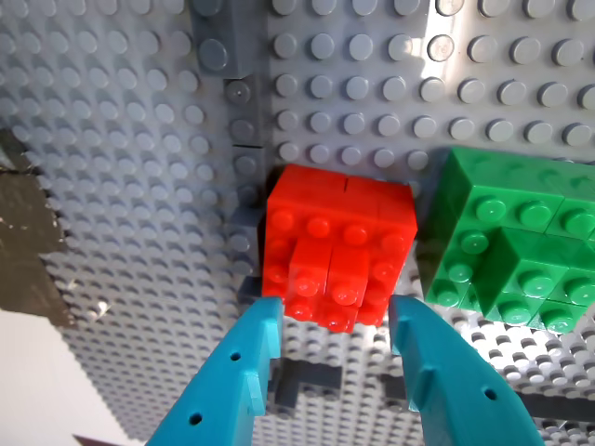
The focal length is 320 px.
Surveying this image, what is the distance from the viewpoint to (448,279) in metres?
0.071

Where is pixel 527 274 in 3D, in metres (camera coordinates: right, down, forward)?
(0.039, 0.009, 0.056)

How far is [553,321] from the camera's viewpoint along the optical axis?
0.193 ft

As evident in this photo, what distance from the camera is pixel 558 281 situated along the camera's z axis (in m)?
0.055

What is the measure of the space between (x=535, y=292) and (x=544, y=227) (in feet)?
0.043

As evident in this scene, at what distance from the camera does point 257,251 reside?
0.079 meters

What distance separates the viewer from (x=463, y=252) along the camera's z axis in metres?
0.067

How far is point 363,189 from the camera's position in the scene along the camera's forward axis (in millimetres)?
72

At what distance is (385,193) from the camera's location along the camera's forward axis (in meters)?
0.072

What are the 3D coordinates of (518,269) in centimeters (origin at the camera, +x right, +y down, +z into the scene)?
(3.8, 0.8, 5.6)

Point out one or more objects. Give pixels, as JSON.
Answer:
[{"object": "red brick", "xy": [339, 245]}, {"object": "green brick", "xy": [507, 252]}]

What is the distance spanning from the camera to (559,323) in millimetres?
60
